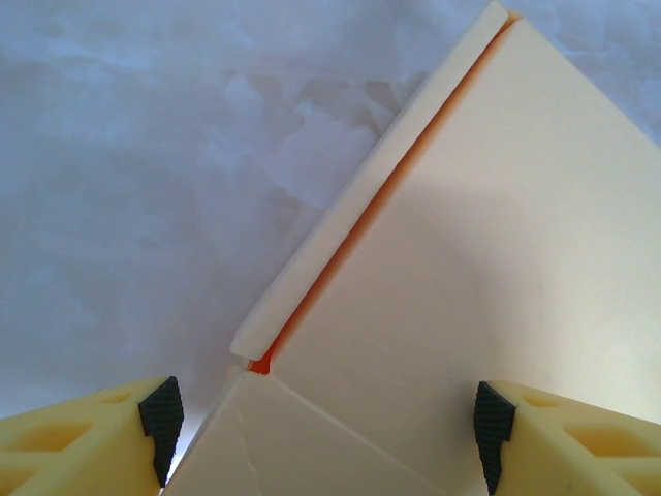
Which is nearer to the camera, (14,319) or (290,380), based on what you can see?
(290,380)

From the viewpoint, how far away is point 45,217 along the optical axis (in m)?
0.112

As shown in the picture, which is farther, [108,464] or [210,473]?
[210,473]

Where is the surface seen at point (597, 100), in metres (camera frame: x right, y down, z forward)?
(0.068, -0.038, 0.100)

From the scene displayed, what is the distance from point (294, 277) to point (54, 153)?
8.0 cm

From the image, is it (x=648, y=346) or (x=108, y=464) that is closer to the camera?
(x=108, y=464)

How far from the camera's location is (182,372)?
0.390ft

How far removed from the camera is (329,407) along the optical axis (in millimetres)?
89

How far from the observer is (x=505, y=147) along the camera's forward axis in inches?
3.79

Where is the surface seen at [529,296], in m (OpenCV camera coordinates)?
(0.051, 0.011, 0.100)

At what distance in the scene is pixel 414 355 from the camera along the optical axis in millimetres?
92

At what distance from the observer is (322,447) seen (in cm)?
8.9

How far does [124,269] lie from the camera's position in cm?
11.6

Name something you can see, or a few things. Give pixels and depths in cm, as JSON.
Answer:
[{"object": "cream paper box", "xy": [465, 258], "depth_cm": 9.4}]

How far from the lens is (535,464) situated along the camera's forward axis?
68mm

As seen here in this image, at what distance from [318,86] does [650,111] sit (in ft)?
0.418

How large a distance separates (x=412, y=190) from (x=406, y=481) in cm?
6.7

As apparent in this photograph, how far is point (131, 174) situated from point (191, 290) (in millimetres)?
38
